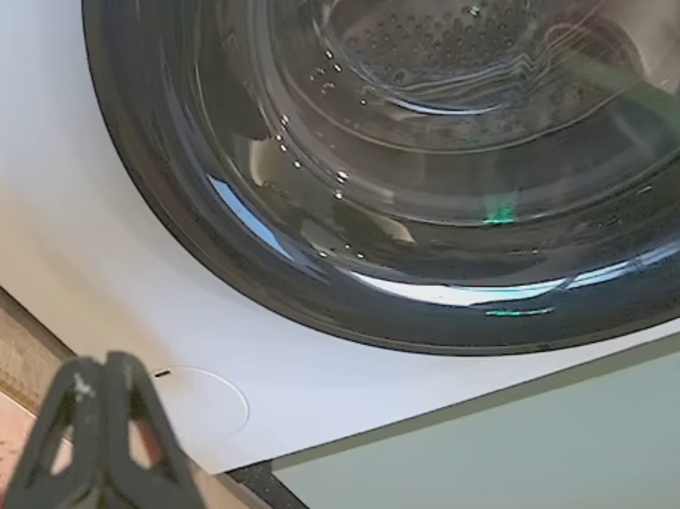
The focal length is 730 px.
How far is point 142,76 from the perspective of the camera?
0.46 m

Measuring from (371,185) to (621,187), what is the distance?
15.4cm

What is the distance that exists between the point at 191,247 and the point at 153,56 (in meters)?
0.14

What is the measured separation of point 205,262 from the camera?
1.774 ft

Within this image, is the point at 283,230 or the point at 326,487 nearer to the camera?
the point at 283,230

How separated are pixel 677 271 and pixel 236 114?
0.30 metres

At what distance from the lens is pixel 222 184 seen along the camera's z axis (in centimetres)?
50.7

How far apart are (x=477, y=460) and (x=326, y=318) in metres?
0.28

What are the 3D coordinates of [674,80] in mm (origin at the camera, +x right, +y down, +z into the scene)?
(191, -103, 505)

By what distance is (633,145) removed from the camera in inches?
20.89

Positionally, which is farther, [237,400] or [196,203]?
[237,400]

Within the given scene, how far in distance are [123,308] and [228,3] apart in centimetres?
28.8

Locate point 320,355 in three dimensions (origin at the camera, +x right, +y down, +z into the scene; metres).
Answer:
(-0.017, 0.088, 0.651)

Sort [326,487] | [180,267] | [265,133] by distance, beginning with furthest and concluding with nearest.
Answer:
[326,487] → [180,267] → [265,133]

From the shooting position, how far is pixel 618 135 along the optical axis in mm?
531

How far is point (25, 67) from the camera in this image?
0.48 metres

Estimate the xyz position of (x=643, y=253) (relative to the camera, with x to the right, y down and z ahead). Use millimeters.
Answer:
(187, 0, 538)

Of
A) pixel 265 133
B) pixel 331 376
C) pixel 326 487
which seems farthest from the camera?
pixel 326 487

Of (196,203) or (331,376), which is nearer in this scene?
(196,203)

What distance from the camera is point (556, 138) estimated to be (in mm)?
542

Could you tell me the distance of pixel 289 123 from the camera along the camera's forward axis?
1.678 feet

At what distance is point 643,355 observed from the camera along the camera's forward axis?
661 millimetres

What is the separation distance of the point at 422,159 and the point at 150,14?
0.22 m
